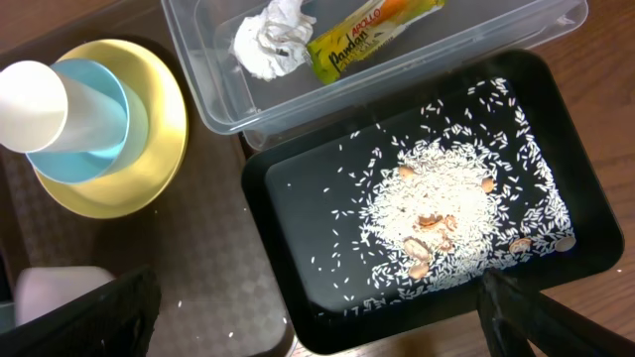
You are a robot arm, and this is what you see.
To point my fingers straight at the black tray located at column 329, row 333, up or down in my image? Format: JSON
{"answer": "down"}
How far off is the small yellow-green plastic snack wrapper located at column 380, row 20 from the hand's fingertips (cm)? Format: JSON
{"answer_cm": 27.0}
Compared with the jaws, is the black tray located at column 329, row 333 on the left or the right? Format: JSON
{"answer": "right"}
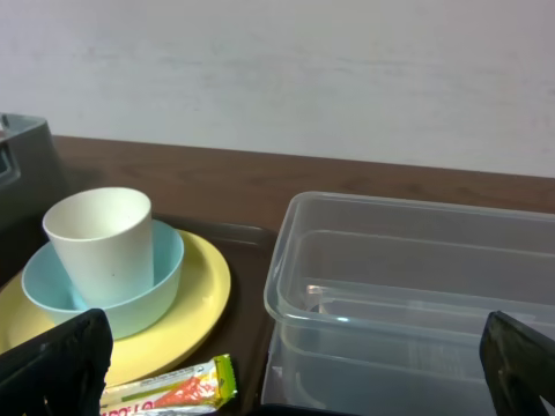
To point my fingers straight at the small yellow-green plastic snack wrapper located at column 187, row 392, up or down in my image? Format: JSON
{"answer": "down"}
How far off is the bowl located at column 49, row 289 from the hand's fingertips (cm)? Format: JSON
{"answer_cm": 26.9}
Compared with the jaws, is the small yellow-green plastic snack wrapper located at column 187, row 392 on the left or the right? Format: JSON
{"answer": "left"}
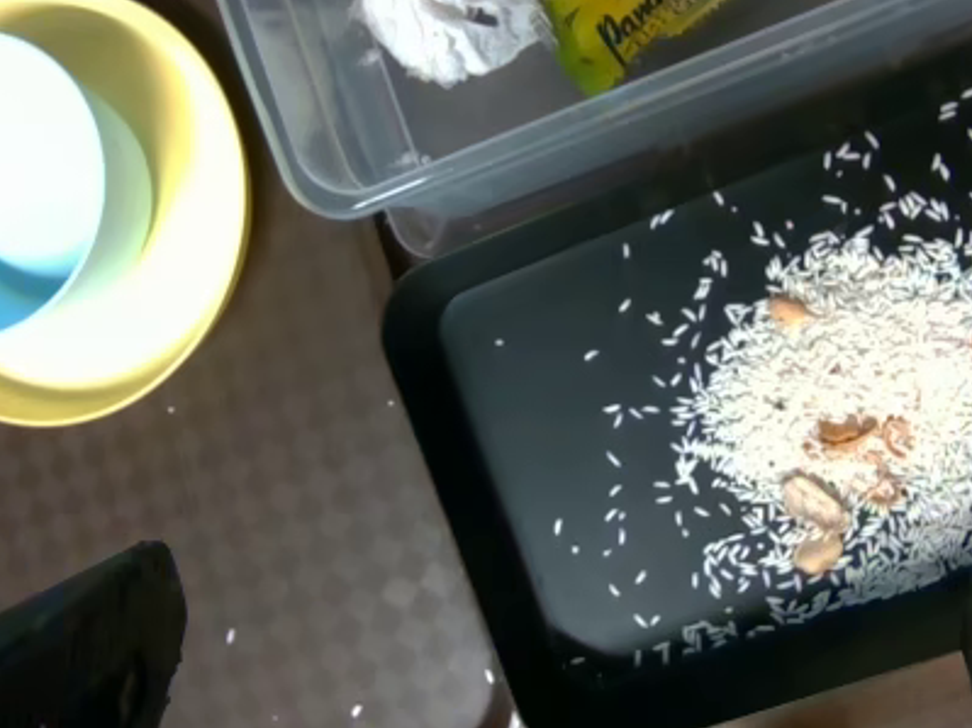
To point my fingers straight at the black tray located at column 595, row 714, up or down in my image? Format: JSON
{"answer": "down"}
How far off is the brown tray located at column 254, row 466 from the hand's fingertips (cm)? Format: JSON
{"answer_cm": 27.4}
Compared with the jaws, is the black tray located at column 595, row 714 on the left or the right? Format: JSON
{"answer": "right"}
